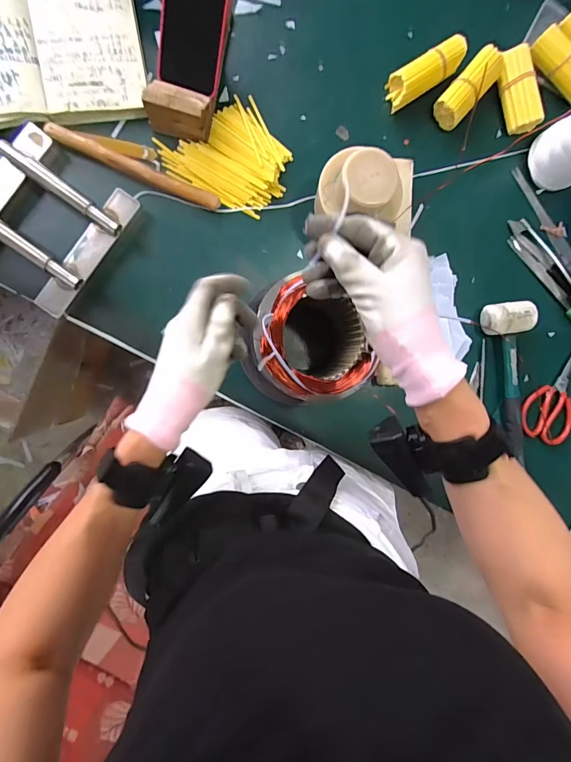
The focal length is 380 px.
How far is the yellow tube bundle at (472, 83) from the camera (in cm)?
58.2
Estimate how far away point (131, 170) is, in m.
0.528
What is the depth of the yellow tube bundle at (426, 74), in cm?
57.5
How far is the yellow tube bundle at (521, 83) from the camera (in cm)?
59.0
